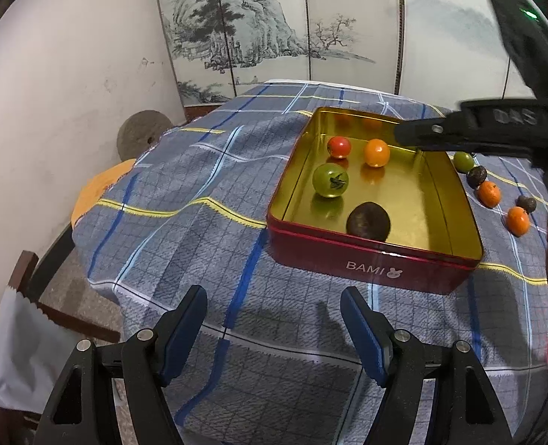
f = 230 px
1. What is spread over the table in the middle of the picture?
A striped tablecloth
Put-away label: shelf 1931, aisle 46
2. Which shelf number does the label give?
Shelf 1931
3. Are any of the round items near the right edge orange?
Yes, some are orange
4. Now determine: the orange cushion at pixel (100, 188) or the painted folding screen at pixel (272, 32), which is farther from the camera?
The painted folding screen
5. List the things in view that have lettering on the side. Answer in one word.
Box
